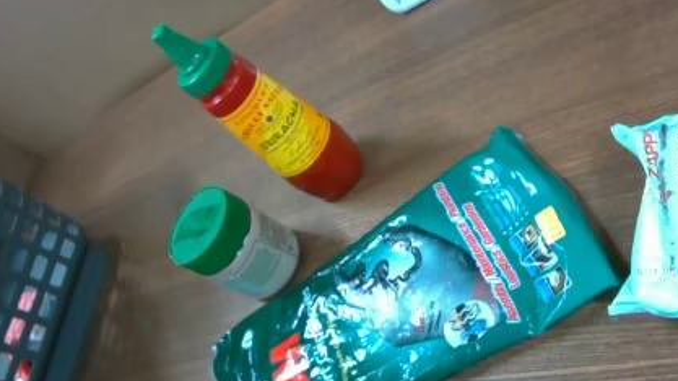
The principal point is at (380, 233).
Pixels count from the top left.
**Question:** Write the position of the bottle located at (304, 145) relative to the camera as x, y, z, in mm, using the axes x right, y down, z forward.
**Answer:** -55, -66, 390

**Question:** Estimate where the green lid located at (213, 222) is relative to the camera in 3D, returning x, y, z in mm with axes x right, y down, z forward.
**Answer:** -120, -9, 382

**Question:** Estimate where the green pouch is relative to the camera in 3D, returning x, y, z in mm with axes x right, y down, z forward.
**Answer:** 61, 17, 320

